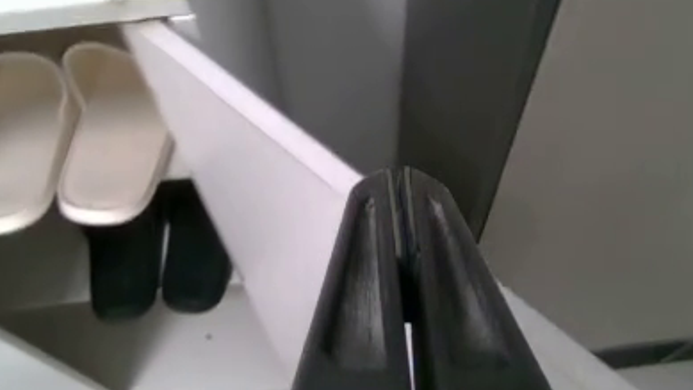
Which has the larger depth value, point column 116, row 264 or point column 97, row 47?
Point column 116, row 264

Quick sanity check: point column 127, row 82 more than 34 cm out from the camera? (yes/no)
Yes

Measure point column 200, row 235 to point column 127, row 82, straight line. Give it in cm.
23.8 cm

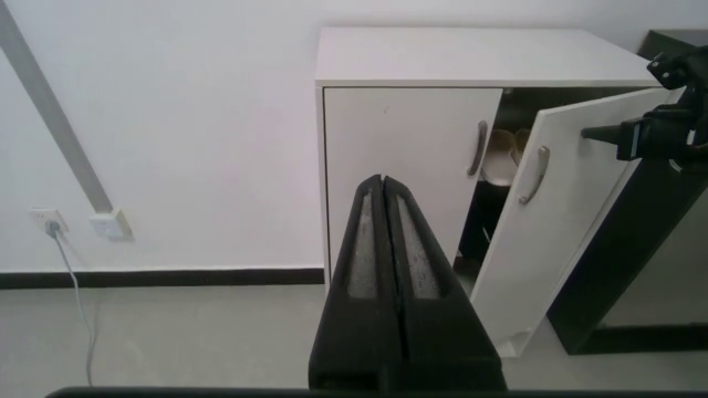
Which has the larger depth value, the cabinet at pixel column 465, row 55 or point column 20, row 293?
Point column 20, row 293

Quick sanity check: point column 572, row 170 more than 25 cm out from the camera? (yes/no)
Yes

Measure point column 20, row 293 to the cabinet at pixel column 465, row 55, straight line. Give it in cm.
140.9 cm

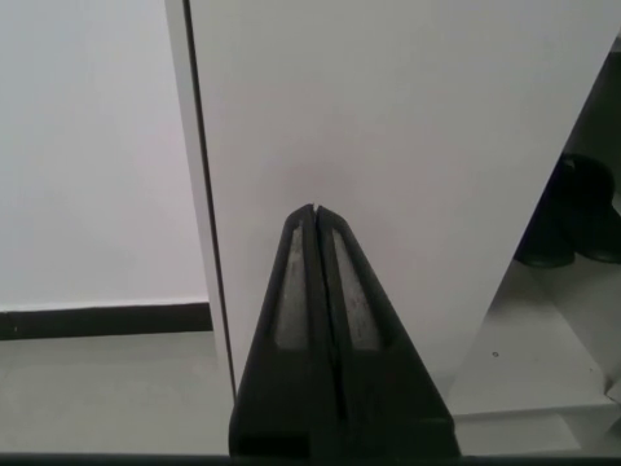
Which has the larger depth value, point column 533, row 203 or the closed door at pixel column 387, row 105?
Point column 533, row 203

Quick sanity check: point column 298, row 51 more than 10 cm out from the camera? (yes/no)
Yes

Measure point column 533, row 203 to the closed door at pixel column 387, row 105, straight line. Give it in cm.
14.9 cm

